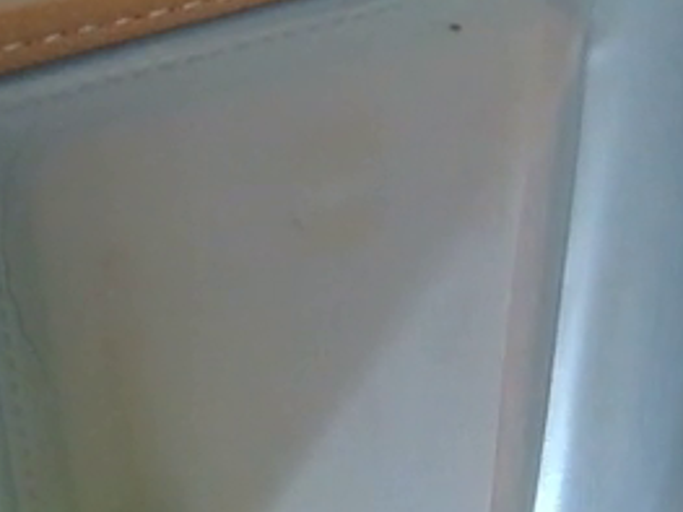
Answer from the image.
what depth is the spot at <525, 206> at
Report lengths in metres. Number only.
Answer: 0.108
What distance is the spot at <434, 471> from the camera at (metres)? Number only.
Answer: 0.115
Let me check the distance from the spot at <422, 284> to the spot at <180, 354>. Report lengths in metres. Number only.
Answer: 0.027
